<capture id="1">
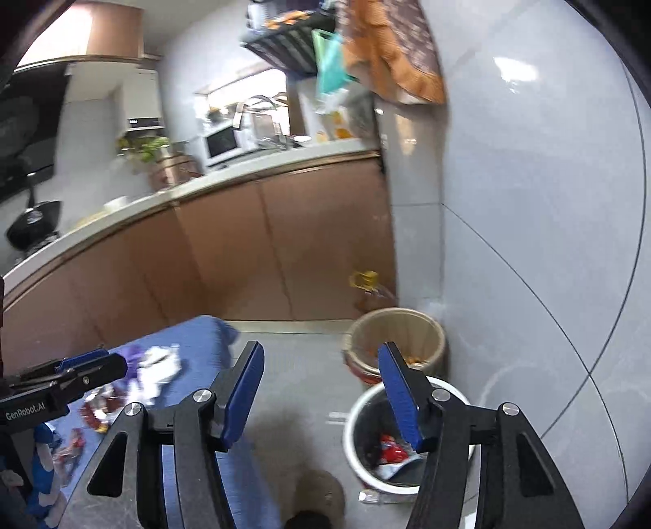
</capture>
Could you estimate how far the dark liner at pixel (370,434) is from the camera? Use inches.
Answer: 17.9
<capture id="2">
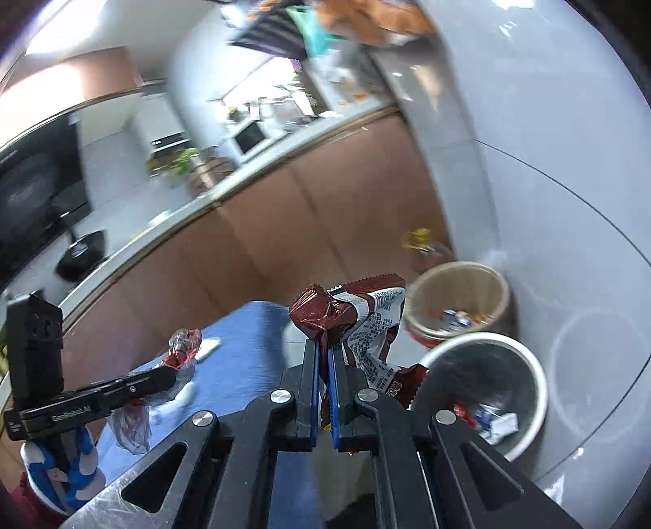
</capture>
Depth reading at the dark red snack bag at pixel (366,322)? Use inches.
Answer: 5.4
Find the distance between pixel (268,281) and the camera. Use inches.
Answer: 49.4
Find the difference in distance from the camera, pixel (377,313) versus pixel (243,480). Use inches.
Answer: 3.7
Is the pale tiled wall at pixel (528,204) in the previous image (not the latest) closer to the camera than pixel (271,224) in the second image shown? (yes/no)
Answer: yes
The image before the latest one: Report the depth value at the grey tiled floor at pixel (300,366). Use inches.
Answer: 39.2
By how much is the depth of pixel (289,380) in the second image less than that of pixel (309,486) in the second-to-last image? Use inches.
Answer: 15.7
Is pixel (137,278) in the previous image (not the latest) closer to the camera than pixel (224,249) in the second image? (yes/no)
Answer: yes
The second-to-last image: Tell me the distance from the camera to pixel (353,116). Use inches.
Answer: 22.4
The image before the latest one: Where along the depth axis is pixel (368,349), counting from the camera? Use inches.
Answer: 29.6
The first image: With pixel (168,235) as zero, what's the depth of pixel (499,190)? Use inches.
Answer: -26.6
